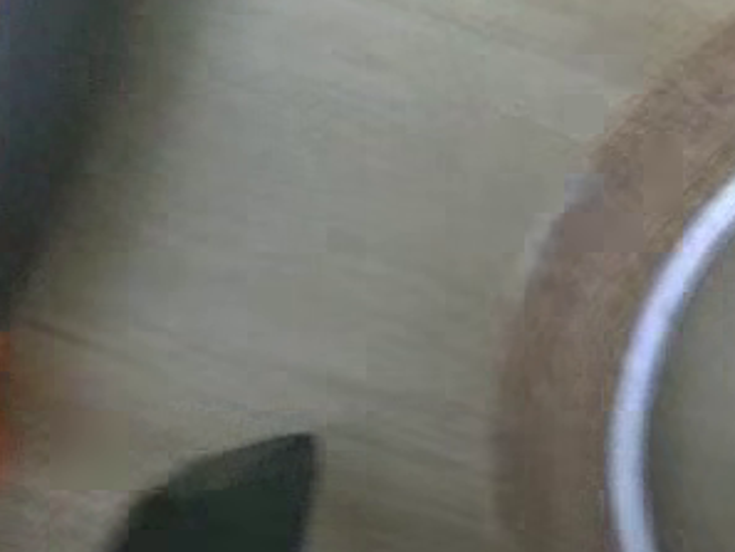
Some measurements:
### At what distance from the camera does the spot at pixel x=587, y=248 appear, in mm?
100

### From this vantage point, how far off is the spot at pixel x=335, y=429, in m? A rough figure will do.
0.11

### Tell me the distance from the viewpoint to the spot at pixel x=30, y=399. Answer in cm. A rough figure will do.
11

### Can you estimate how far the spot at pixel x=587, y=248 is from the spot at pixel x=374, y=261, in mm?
23

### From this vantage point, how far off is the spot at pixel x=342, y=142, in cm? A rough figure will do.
11

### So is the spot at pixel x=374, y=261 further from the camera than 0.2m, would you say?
No

